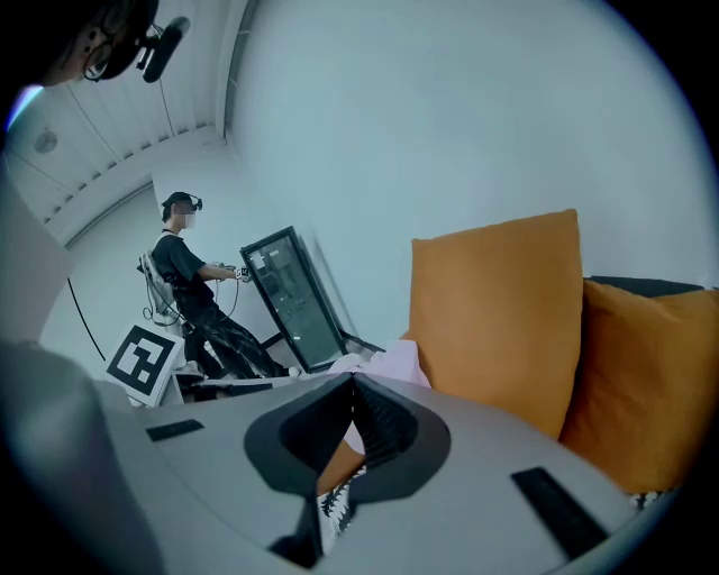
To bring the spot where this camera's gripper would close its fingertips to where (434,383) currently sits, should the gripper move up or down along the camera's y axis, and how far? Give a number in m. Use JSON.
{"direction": "down", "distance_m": 0.142}

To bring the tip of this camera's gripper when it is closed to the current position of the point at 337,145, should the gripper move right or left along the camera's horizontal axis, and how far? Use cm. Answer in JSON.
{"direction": "left", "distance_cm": 7.5}

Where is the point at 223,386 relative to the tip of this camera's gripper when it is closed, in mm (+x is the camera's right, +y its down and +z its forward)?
(-108, 31, 3)

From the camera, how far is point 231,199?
60.50 inches

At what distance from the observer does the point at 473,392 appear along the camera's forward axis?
0.244 m

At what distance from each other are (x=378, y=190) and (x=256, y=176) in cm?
134.2

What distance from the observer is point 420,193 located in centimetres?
44.3

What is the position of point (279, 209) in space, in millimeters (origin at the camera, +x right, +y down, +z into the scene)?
(-612, -609, 1178)

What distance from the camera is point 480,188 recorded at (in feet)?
1.051

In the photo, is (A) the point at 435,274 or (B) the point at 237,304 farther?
(B) the point at 237,304

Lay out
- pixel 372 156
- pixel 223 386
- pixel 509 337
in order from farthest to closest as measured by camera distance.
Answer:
1. pixel 372 156
2. pixel 509 337
3. pixel 223 386

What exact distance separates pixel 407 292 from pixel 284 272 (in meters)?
0.760

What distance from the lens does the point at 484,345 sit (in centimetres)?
25.1

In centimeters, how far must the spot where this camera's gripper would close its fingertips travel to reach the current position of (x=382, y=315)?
81.3

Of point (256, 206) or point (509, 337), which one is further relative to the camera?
point (256, 206)

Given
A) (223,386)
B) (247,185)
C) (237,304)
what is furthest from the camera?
(237,304)

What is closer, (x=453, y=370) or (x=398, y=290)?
(x=453, y=370)

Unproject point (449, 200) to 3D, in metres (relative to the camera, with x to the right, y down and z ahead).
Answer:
(0.244, -0.233, 0.391)

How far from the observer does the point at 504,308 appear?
9.33 inches

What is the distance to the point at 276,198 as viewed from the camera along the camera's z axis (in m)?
1.124

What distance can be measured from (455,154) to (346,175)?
42.6 cm

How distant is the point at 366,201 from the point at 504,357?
2.067 feet

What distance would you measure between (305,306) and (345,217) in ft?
2.114

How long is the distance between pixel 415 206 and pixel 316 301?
2.732 ft

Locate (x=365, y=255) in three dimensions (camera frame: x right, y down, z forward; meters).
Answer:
(0.034, -0.149, 0.767)

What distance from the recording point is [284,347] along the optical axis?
1.872 m

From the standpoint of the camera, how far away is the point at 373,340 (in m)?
1.132
